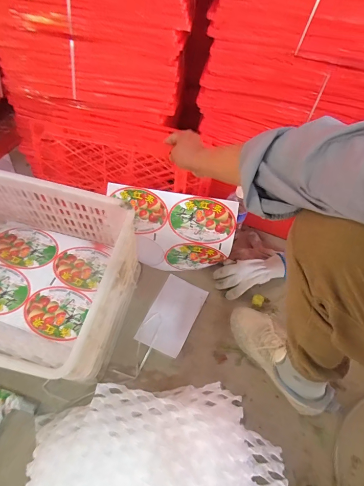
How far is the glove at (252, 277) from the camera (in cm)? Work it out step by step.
Edges: (216, 288), (284, 257)
True size ~ 20.3 cm
Size in pixels = sqrt((284 - 216)**2 + (288 - 257)**2) = 75 px
Focal length ~ 290 px
Depth = focal length * true size / size in pixels = 290 * 20.3 / 75 = 78.5 cm
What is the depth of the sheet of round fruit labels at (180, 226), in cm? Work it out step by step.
Edges: (106, 195), (237, 215)
True size ~ 34.9 cm
Size in pixels = sqrt((237 - 106)**2 + (215 - 195)**2) = 133 px
Depth = focal length * true size / size in pixels = 290 * 34.9 / 133 = 76.1 cm
